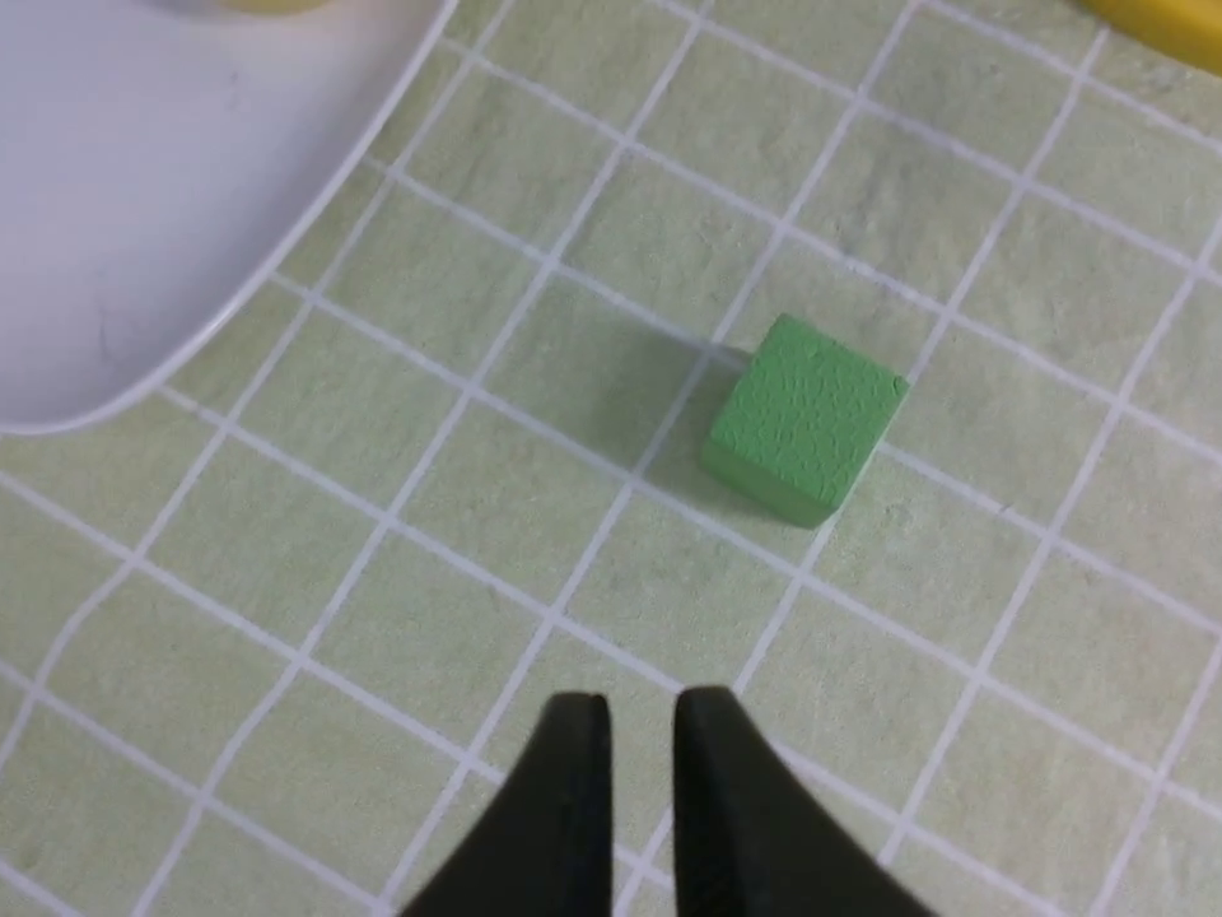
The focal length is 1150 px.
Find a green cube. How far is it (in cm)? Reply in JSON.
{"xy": [806, 415], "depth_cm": 24.5}
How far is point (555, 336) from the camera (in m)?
0.282
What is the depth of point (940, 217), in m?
0.286
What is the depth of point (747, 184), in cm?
28.9
